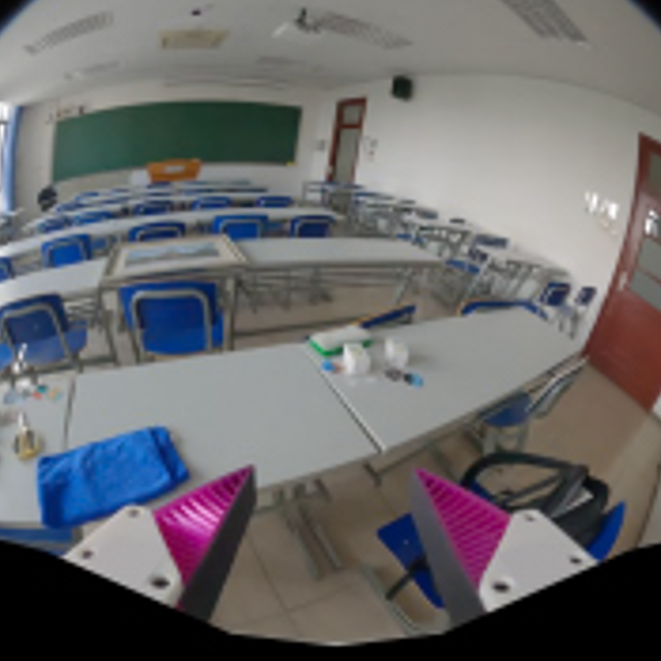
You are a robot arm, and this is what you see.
For this image, determine the depth of the grey worktop near (236,417).
=> 0.62 m
For this image, determine the depth of pixel (186,322).
=> 1.18 m
For this image, determine the depth of the dark bag near (519,481).
=> 1.43 m
For this image, determine the depth of pixel (443,209).
=> 4.56 m
For this image, determine the depth of pixel (598,247).
=> 2.73 m
For this image, determine the depth of pixel (368,100).
=> 5.30 m
Depth estimate for pixel (183,398), please.
=> 0.64 m
